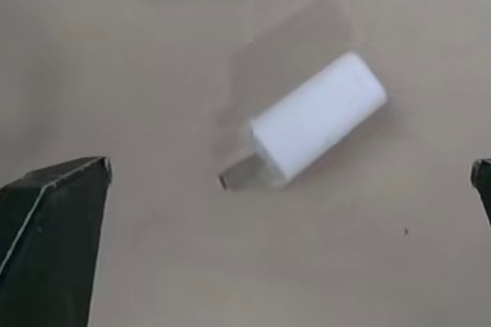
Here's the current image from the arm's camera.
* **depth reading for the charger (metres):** 0.193
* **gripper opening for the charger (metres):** 0.022
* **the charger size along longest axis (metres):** 0.066
